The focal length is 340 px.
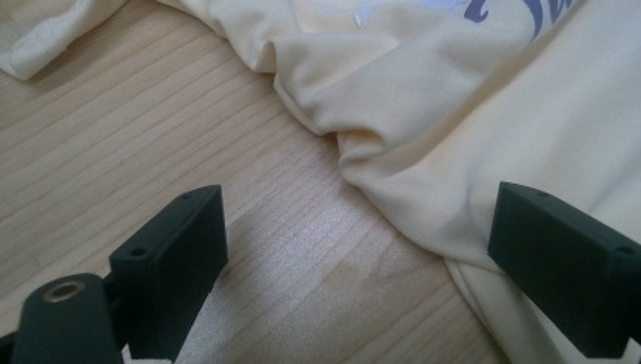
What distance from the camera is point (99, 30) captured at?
0.15 m

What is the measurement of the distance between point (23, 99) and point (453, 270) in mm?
173

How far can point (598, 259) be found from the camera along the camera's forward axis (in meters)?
0.06

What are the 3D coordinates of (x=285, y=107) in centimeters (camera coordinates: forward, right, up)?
(12.7, -1.3, 2.8)

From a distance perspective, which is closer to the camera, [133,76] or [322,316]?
[322,316]

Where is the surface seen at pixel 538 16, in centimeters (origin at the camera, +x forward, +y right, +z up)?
(12.5, 8.2, 6.3)

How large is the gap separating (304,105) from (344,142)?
0.068 ft

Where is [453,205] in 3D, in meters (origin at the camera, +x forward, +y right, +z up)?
(0.094, 0.038, -0.007)

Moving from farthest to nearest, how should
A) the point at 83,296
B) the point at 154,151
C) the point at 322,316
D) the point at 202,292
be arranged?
the point at 154,151 > the point at 322,316 > the point at 202,292 > the point at 83,296

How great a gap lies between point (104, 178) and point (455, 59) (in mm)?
131

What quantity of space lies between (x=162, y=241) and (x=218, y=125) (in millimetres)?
70

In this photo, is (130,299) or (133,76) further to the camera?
(133,76)

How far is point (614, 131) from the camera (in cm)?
10.7

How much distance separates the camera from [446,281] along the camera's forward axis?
0.336ft

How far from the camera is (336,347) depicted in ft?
0.31

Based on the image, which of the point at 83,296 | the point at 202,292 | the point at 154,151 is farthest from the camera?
the point at 154,151

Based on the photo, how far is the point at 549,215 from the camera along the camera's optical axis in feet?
0.24

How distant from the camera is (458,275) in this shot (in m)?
0.10

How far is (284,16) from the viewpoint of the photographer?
13.3 centimetres

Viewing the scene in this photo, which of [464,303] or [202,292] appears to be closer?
[202,292]

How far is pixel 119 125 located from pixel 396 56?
0.342 ft

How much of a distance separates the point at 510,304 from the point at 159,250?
0.09 m

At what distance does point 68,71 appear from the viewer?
0.14m
